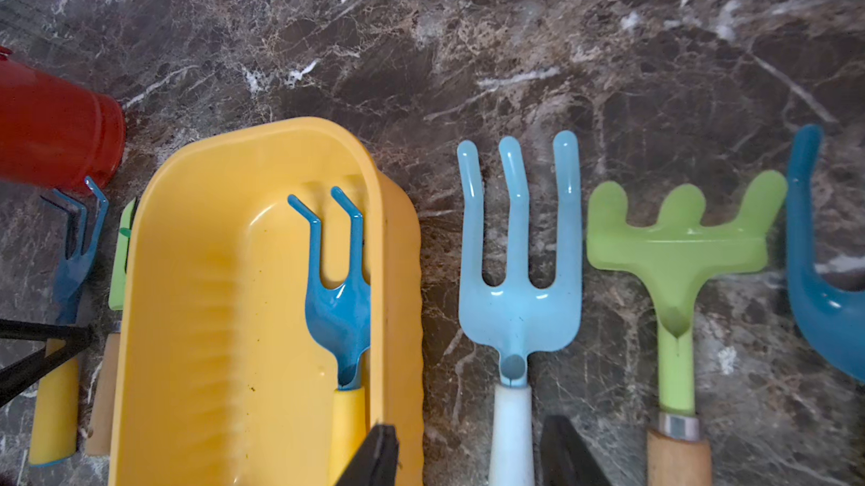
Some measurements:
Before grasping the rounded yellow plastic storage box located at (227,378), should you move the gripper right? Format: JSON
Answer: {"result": false}
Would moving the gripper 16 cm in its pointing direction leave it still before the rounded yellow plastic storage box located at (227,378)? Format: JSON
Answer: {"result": false}
